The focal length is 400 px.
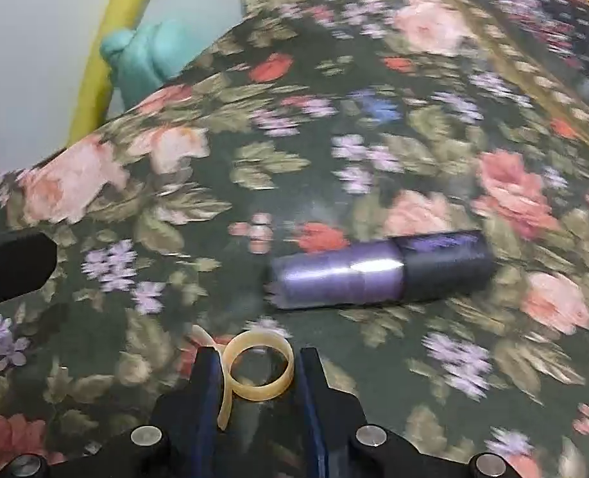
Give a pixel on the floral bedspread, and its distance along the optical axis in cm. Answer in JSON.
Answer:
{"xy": [456, 148], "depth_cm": 19.0}

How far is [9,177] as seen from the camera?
17.5 cm

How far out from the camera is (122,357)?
133 mm

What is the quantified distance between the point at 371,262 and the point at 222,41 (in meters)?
0.201

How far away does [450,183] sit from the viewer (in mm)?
182

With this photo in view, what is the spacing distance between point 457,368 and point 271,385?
69mm

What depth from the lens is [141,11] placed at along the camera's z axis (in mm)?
642

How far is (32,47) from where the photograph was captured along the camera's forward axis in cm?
57.2

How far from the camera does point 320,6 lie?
245mm

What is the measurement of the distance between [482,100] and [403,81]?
0.190 feet

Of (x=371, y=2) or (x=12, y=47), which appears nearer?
(x=371, y=2)

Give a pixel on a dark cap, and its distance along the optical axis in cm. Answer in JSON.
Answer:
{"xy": [445, 266], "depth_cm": 14.3}

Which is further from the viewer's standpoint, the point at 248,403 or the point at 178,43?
the point at 178,43

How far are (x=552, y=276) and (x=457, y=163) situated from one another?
0.073m

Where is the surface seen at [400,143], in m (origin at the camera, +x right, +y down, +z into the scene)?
(0.051, -0.046, 0.181)

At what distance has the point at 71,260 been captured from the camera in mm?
156

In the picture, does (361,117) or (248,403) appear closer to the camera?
(248,403)

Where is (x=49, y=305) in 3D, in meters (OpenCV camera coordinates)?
(-0.105, 0.028, 0.145)

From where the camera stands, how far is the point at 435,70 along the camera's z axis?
0.780ft
